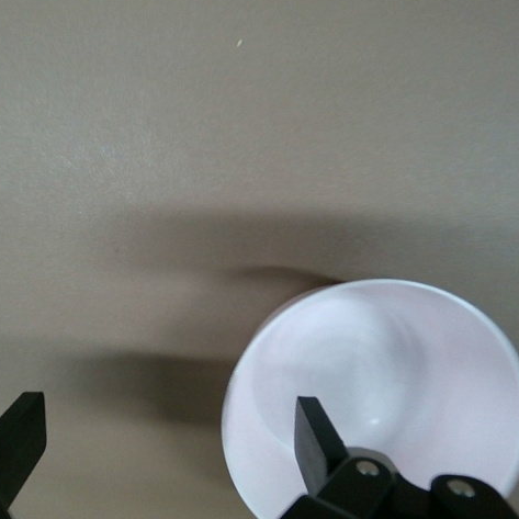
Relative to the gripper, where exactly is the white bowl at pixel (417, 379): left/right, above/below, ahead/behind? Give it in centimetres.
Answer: 11.8 cm to the right / 0.0 cm up / 4.3 cm forward.
